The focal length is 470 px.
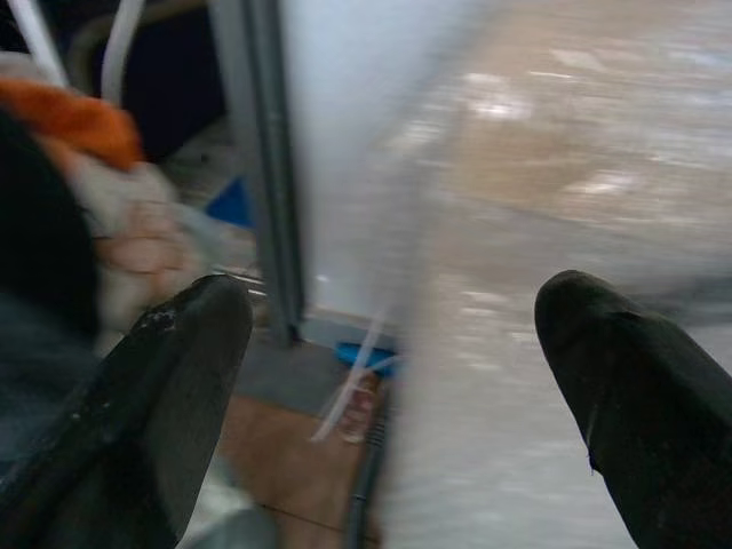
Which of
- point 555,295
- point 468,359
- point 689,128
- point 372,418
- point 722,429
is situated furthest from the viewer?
point 372,418

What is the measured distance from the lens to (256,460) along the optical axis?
87.7 centimetres

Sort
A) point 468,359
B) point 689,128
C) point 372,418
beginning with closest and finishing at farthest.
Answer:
point 689,128, point 468,359, point 372,418

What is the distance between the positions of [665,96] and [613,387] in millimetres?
116

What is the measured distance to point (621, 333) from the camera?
0.073m

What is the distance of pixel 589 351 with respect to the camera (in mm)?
82

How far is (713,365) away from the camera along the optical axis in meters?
0.066

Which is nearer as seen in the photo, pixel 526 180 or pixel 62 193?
pixel 526 180

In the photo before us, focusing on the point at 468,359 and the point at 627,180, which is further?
the point at 468,359

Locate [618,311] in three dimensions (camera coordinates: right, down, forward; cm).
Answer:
(4.3, 0.7, 7.8)

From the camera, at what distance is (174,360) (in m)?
0.066

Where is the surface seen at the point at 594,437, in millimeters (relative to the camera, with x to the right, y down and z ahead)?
(40, 29, 82)

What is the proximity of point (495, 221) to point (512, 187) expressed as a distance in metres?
0.015

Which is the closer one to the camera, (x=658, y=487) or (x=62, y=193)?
(x=658, y=487)

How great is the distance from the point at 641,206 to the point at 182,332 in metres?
0.153

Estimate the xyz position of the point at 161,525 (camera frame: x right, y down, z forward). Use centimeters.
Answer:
(-3.0, 3.7, 6.6)

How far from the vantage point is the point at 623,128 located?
149 millimetres

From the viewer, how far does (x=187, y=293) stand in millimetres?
91

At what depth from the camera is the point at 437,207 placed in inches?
7.29

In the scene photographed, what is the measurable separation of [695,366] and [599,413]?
0.064 ft

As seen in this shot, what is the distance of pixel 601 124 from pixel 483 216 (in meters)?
0.051

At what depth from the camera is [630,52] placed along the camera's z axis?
0.492 feet

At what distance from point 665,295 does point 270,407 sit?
83.9cm
